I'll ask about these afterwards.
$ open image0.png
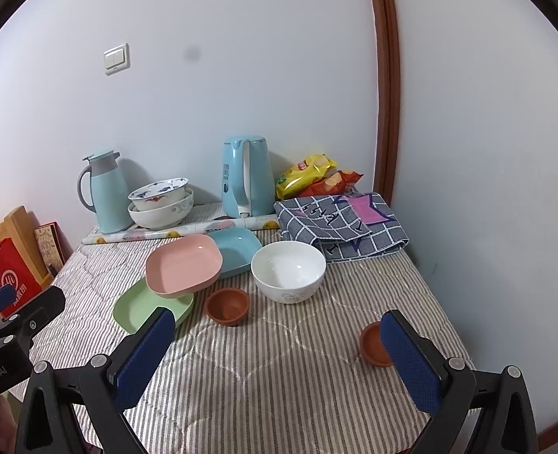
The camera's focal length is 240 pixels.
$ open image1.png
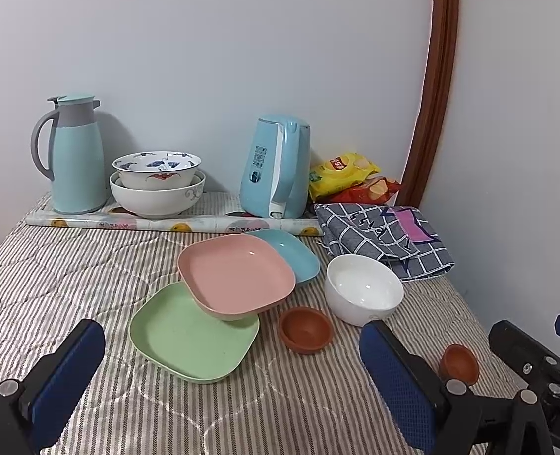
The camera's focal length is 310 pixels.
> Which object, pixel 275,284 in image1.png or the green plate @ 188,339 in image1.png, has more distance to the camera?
Pixel 275,284 in image1.png is further.
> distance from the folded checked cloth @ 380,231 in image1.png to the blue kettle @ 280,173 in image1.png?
It comes to 23.9 cm.
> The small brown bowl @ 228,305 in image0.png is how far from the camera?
Looks like 38.3 cm.
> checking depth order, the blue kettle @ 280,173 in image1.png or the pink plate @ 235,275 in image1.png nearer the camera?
The pink plate is nearer the lens.
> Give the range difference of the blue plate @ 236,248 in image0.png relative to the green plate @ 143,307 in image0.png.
Around 14.5 cm deeper.
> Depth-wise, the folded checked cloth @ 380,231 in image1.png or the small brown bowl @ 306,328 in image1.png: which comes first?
The small brown bowl, it seems.
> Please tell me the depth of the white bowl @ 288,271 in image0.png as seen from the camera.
Looks like 43.5 cm.
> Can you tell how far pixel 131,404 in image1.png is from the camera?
Estimated at 25.5 cm.
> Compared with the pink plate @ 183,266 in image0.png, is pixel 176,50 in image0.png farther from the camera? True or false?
true
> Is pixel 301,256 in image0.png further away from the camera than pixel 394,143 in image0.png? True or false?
false
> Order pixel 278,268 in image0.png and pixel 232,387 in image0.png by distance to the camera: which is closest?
That would be pixel 232,387 in image0.png.
